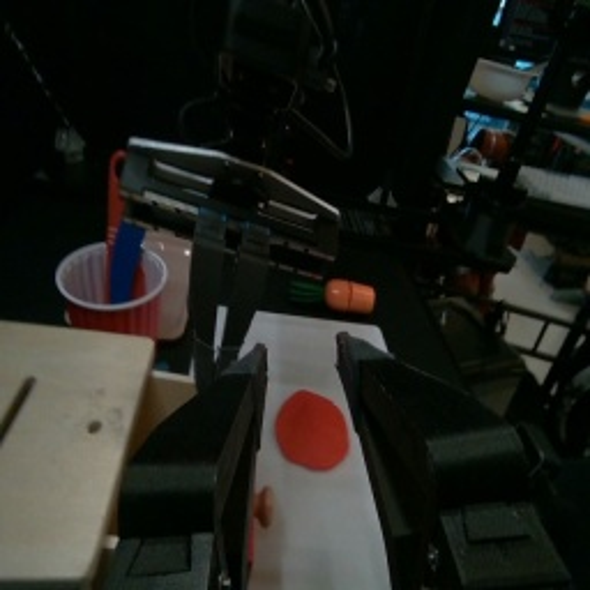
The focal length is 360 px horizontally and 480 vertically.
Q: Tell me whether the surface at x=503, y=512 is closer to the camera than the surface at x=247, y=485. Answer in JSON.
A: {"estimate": true}
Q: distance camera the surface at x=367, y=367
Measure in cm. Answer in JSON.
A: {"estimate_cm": 11.0}
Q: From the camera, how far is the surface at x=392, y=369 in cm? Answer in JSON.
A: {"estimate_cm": 10.6}
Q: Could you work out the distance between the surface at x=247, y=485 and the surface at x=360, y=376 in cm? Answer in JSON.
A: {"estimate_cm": 4.3}
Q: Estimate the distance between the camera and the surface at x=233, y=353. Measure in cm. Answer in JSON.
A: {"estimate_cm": 21.9}
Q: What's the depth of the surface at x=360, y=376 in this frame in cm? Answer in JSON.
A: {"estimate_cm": 11.7}
